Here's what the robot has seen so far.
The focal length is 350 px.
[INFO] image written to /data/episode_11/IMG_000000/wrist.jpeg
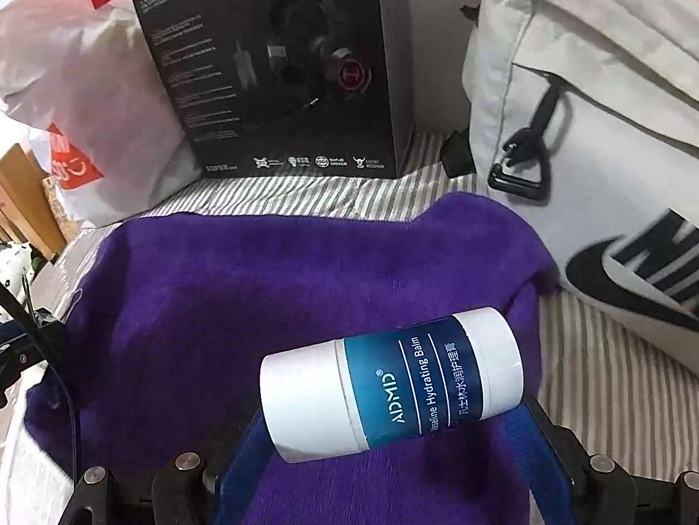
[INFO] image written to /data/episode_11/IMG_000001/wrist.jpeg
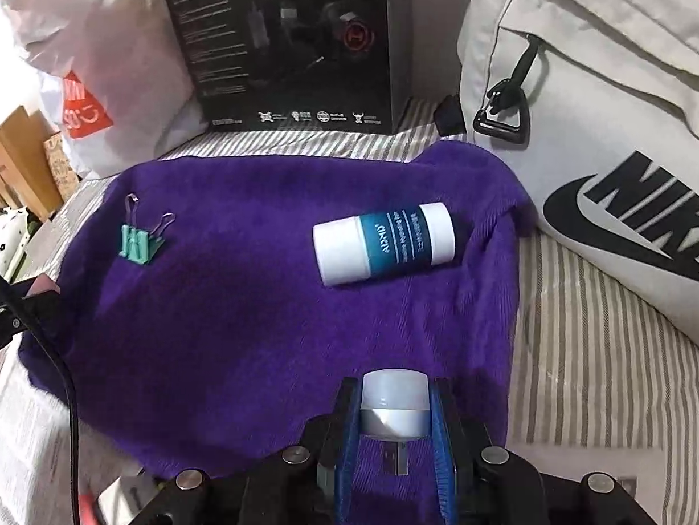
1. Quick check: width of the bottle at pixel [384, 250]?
roughly 3.6 centimeters
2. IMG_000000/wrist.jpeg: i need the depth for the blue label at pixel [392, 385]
Around 9.0 centimeters.
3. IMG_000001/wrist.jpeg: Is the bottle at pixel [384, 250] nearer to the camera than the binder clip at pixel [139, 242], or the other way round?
That would be the bottle.
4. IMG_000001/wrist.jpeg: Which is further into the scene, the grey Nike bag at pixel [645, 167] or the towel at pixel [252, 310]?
The towel, it's more distant.
